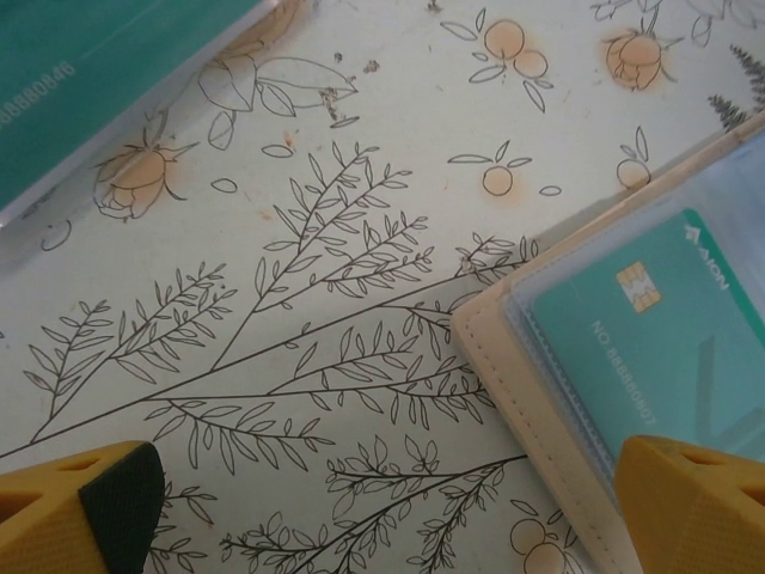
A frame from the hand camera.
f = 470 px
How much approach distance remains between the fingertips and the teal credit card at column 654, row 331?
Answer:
3.1 centimeters
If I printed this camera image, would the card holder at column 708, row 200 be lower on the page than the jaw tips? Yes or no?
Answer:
no
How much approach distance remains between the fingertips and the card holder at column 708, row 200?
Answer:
5.5 centimeters
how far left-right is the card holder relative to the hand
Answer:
8.7 centimeters to the right
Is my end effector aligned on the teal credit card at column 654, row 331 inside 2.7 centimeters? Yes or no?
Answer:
no
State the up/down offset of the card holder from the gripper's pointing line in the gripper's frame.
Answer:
3.9 centimeters up
